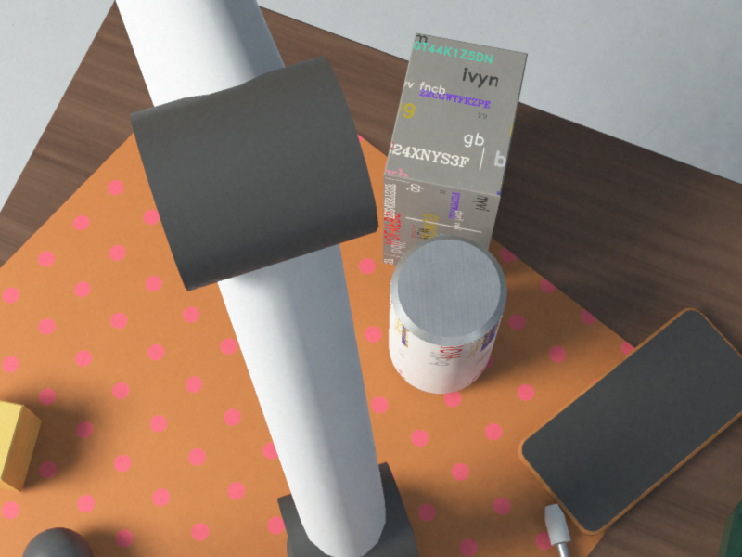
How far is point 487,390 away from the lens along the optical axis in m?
0.849

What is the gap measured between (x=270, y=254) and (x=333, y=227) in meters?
0.021

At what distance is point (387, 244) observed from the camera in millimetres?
841

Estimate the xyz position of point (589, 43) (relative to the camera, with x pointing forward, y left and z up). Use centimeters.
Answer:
(176.2, -29.2, 31.4)

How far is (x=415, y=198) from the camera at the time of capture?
757 millimetres

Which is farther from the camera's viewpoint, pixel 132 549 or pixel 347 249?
pixel 347 249

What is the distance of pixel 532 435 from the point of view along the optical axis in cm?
83.1

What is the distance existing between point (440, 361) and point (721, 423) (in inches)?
7.75

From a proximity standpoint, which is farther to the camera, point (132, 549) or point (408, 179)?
point (132, 549)

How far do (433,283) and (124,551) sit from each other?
0.859 ft

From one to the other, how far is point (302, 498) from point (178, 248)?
0.859ft

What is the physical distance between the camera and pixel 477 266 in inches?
29.40

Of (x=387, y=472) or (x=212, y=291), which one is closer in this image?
(x=387, y=472)

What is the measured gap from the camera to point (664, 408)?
0.836 m

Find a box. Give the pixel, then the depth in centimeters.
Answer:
(450, 143), 73.9 centimeters

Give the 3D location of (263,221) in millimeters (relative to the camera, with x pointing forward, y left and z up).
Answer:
(396, 32, 17)

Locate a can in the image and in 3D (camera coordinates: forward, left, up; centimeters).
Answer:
(444, 313), at (73.8, -4.1, -1.9)

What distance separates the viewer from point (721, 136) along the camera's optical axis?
5.636 ft

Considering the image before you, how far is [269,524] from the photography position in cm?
82.3
